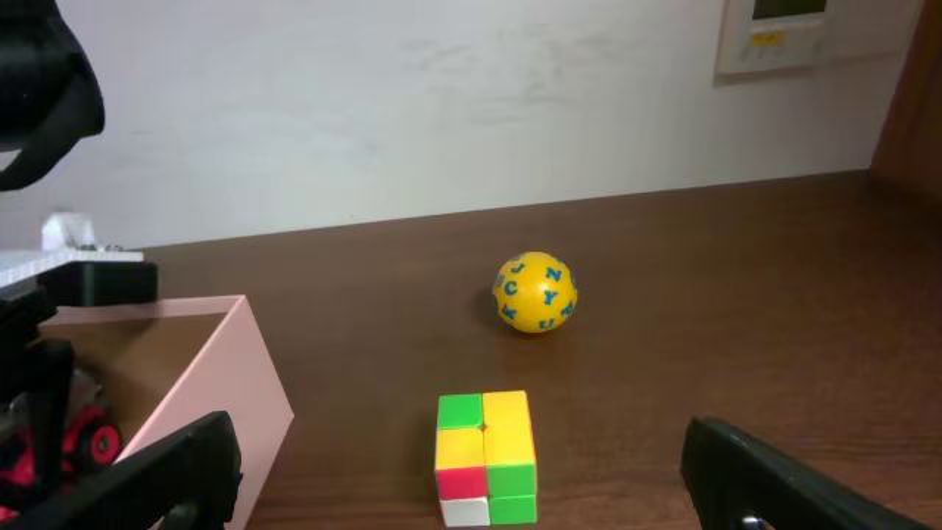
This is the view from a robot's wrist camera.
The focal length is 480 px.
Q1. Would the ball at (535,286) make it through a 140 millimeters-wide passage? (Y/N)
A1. Y

